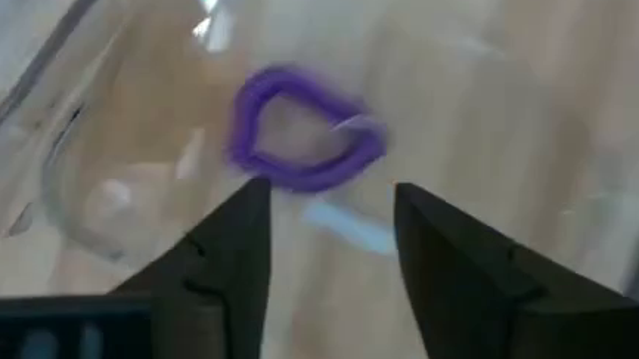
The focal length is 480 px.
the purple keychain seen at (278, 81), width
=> About 3.8 centimeters.
